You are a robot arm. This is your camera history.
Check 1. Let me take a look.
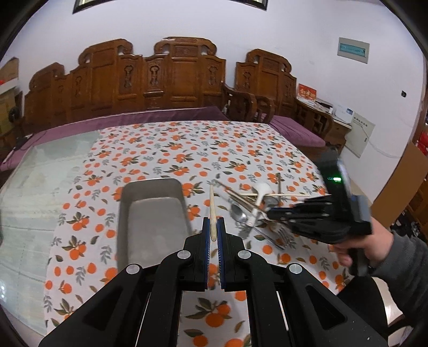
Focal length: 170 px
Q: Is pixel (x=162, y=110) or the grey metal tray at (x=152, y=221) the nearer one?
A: the grey metal tray at (x=152, y=221)
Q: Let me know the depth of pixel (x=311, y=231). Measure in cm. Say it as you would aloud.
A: eighteen centimetres
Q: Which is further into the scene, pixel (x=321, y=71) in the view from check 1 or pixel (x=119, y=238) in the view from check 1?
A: pixel (x=321, y=71) in the view from check 1
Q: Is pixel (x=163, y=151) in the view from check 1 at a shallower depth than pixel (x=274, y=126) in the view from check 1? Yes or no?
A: yes
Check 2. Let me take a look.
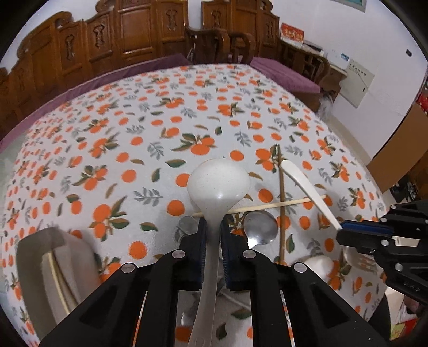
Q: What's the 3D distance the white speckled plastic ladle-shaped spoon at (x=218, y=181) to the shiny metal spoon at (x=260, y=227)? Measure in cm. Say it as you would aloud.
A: nine centimetres
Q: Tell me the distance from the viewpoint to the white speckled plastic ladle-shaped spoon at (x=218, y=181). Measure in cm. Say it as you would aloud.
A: twelve centimetres
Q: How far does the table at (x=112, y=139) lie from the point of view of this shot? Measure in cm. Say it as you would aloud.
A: twenty-four centimetres
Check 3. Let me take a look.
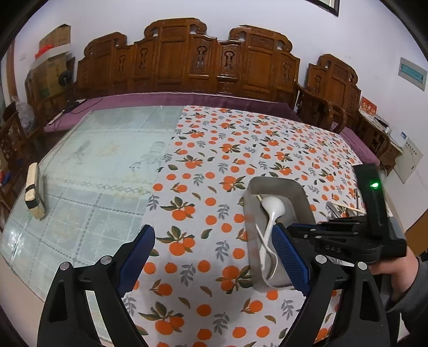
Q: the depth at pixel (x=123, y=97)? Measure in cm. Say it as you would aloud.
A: one hundred six centimetres
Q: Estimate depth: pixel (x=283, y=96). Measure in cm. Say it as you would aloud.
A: one hundred fifteen centimetres
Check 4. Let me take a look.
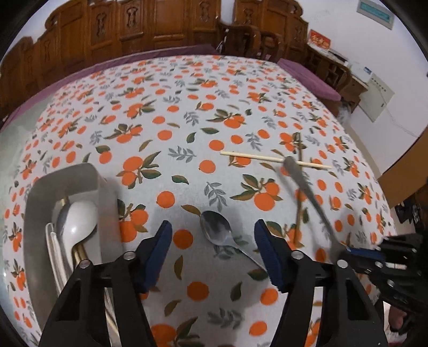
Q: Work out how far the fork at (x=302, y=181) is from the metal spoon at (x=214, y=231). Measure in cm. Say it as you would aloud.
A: fifteen centimetres
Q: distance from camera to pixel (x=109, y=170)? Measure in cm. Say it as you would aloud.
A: nineteen centimetres
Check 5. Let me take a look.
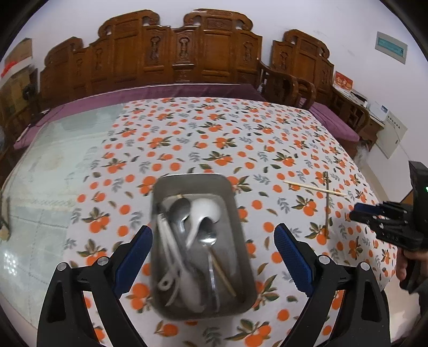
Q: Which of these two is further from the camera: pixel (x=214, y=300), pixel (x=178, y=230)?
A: pixel (x=178, y=230)
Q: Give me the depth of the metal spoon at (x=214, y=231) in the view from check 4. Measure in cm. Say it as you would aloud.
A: sixteen centimetres
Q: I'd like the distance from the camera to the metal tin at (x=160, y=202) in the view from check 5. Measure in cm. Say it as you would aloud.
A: twenty-seven centimetres
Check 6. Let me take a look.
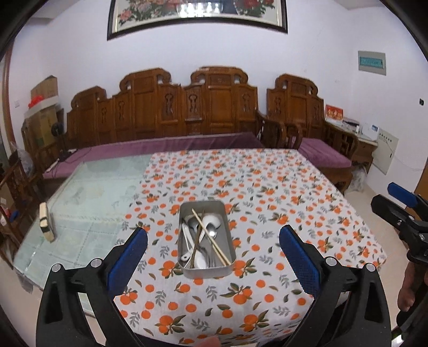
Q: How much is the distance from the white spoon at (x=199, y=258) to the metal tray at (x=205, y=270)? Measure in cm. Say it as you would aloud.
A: five centimetres
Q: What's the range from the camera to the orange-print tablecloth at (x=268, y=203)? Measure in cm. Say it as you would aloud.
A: fifty-three centimetres
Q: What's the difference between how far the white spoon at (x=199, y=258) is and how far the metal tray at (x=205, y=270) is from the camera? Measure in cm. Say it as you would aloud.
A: five centimetres
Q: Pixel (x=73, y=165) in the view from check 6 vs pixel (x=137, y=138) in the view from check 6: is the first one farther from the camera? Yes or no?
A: no
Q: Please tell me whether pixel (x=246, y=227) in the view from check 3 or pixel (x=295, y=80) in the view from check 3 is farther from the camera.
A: pixel (x=295, y=80) in the view from check 3
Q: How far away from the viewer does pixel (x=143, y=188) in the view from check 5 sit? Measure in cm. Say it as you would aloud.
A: thirty centimetres
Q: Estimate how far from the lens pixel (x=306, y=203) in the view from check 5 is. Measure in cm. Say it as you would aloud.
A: thirty-one centimetres
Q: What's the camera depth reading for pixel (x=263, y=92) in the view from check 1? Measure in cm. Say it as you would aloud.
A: one hundred thirty-five centimetres
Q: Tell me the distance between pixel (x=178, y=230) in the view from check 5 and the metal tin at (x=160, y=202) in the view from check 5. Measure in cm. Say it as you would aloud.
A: six centimetres
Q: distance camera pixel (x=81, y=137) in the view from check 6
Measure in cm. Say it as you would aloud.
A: one hundred thirty-two centimetres
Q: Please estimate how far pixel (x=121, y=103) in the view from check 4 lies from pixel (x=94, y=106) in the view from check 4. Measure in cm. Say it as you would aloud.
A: seven centimetres
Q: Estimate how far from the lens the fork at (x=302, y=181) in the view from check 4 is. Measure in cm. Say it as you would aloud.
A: twenty-two centimetres
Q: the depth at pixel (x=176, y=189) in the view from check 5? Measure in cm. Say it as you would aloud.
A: twenty-eight centimetres
